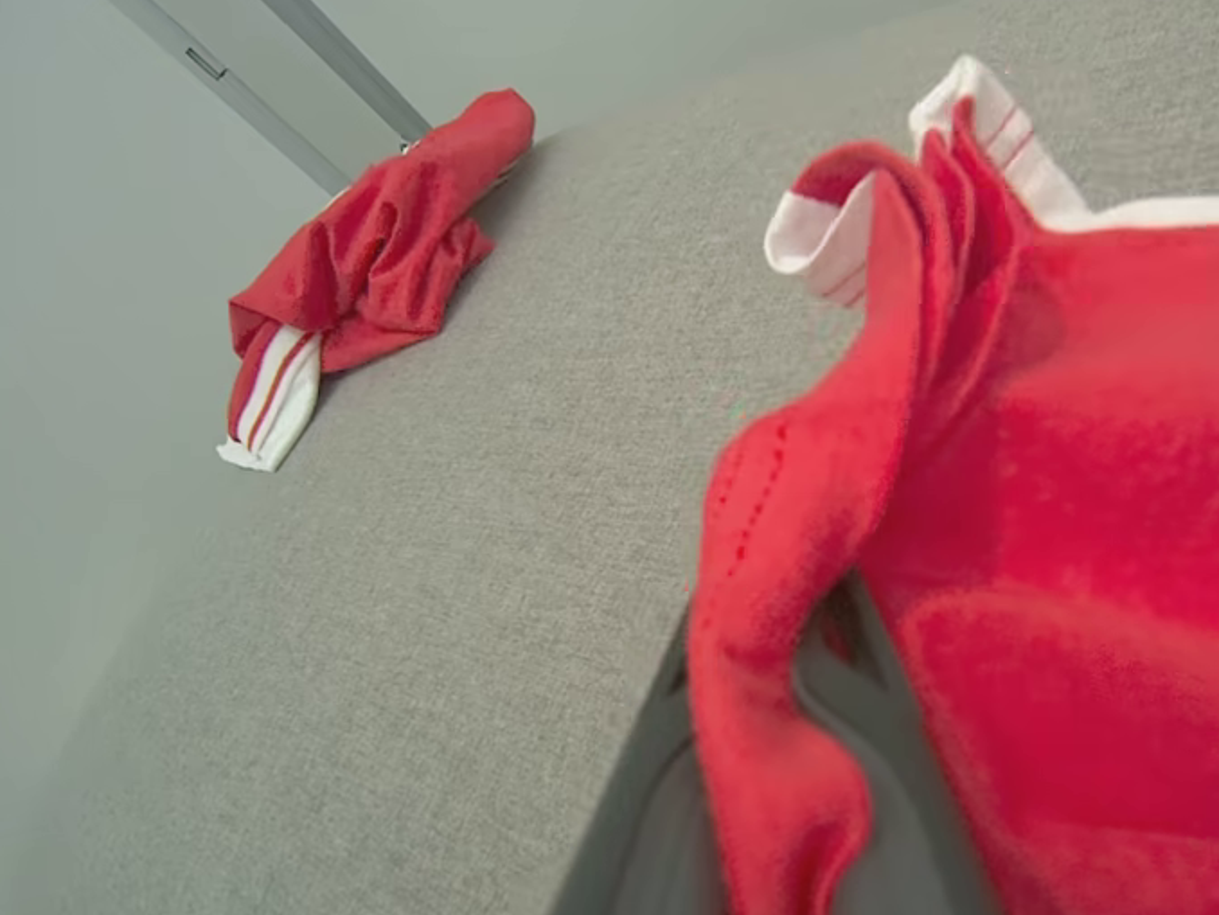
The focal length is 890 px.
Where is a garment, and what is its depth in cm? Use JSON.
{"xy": [351, 295], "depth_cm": 39.6}
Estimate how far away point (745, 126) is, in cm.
33.3
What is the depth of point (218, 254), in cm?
81.6
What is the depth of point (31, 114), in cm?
70.4
